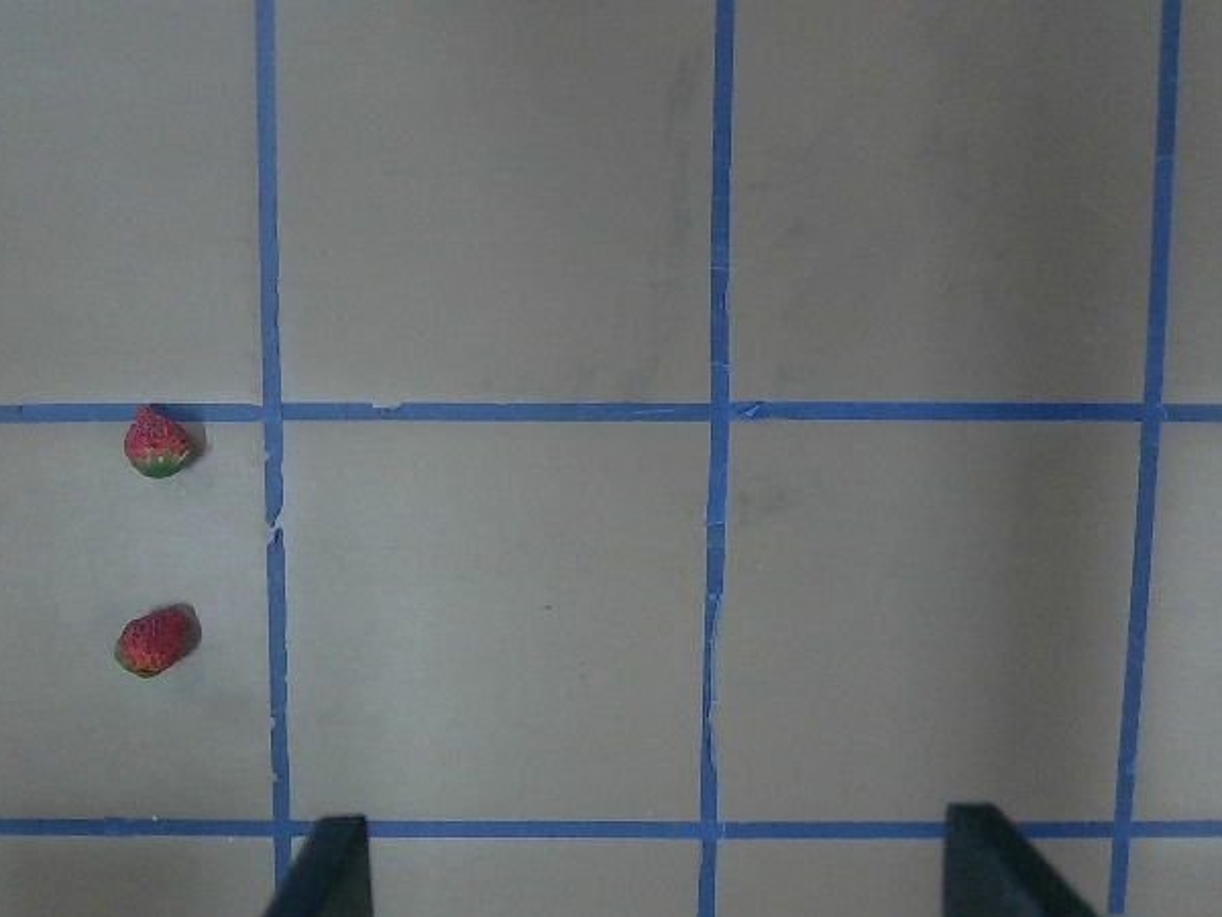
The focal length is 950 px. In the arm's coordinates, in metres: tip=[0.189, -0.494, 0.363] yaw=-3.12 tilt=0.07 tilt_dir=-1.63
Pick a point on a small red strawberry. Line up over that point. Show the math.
Small red strawberry: pixel (157, 447)
Going straight down, the gripper lands at: (605, 573)
Offset right in the picture: about -0.232 m
Offset up in the picture: about 0.075 m
Picture right, in the arm's axes = (cos(yaw), sin(yaw)) = (cos(-3.12), sin(-3.12)) = (-1.000, -0.022)
Picture up, in the arm's axes = (-sin(yaw), cos(yaw)) = (0.022, -1.000)
Move = offset right * picture right + offset up * picture up = -0.232 * (-1.000, -0.022) + 0.075 * (0.022, -1.000) = (0.234, -0.070) m
Goal = tip + move = (0.189, -0.494) + (0.234, -0.070) = (0.423, -0.564) m
Length of the move = sqrt(0.234^2 + (-0.070)^2) = 0.244 m
Lined up already (within 0.02 m)? 0.244 >= 0.02, so no
